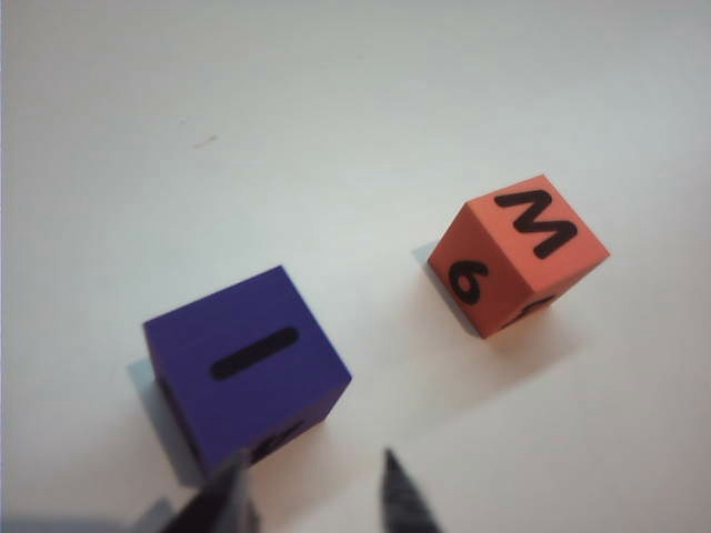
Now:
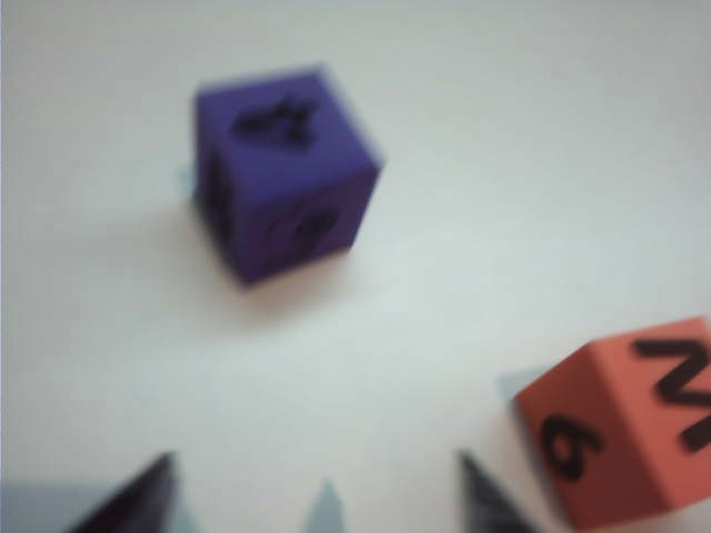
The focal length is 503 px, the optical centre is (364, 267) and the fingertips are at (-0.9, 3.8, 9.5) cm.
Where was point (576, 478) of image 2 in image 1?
[476, 300]
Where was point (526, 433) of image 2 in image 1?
[439, 282]
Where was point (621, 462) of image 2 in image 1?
[500, 278]
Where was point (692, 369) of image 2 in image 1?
[539, 208]
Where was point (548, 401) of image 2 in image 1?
[449, 255]
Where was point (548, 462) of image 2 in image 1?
[456, 296]
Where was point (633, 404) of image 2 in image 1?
[501, 237]
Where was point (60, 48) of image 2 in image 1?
out of view
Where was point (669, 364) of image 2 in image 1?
[523, 207]
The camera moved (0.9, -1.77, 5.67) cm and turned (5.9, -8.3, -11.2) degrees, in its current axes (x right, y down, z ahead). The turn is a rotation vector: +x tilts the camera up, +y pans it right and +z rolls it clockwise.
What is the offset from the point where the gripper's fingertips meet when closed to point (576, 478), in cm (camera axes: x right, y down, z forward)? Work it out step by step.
Same point in image 1: (476, 300)
Lens distortion: small
Without the rotation = (476, 300) rotated by (-5.9, 8.3, 11.2) degrees = (543, 385)
Parallax in y = 385 - 478 = -93 px
Pixels from centre = 385 - 267 = 118 px
Depth = (focal length * move down - pixels from centre * move ahead) / parallax = (503 * (-1.77) - 118 * 5.67) / (-93) = (-890.31 - 669.06) / (-93) = -1559.37 / (-93) = 16.8 cm
Right of the camera = (x - centre x) * depth / focal length = (576 - 364) * 16.8 / 503 = 7.1 cm
Down from the camera = (y - centre y) * depth / focal length = (478 - 267) * 16.8 / 503 = 7.0 cm
Offset = (right, down, depth) - fingertips = (7.1, 7.0, 16.8) - (-0.9, 3.8, 9.5) = (8.0, 3.2, 7.3) cm
Between the fingers? no
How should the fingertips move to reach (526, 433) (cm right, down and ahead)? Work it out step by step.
Same point in image 1: (439, 282)
Lens distortion: small
Without the rotation = (439, 282) rotated by (-5.9, 8.3, 11.2) degrees = (507, 358)
Parallax in y = 358 - 433 = -75 px
Pixels from centre = 358 - 267 = 91 px
Depth = (focal length * move down - pixels from centre * move ahead) / parallax = (503 * (-1.77) - 91 * 5.67) / (-75) = (-890.31 - 515.97) / (-75) = -1406.28 / (-75) = 18.8 cm
Right of the camera = (x - centre x) * depth / focal length = (526 - 364) * 18.8 / 503 = 6.1 cm
Down from the camera = (y - centre y) * depth / focal length = (433 - 267) * 18.8 / 503 = 6.2 cm
Offset = (right, down, depth) - fingertips = (6.1, 6.2, 18.8) - (-0.9, 3.8, 9.5) = (7.0, 2.4, 9.3) cm
Between the fingers? no
